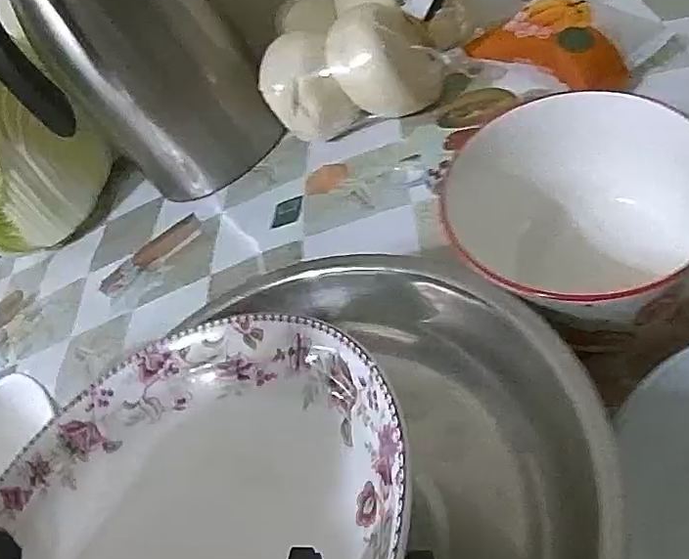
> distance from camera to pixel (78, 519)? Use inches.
7.7
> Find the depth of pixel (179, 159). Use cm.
42.1
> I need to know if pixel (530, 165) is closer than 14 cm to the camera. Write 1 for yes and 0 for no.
0
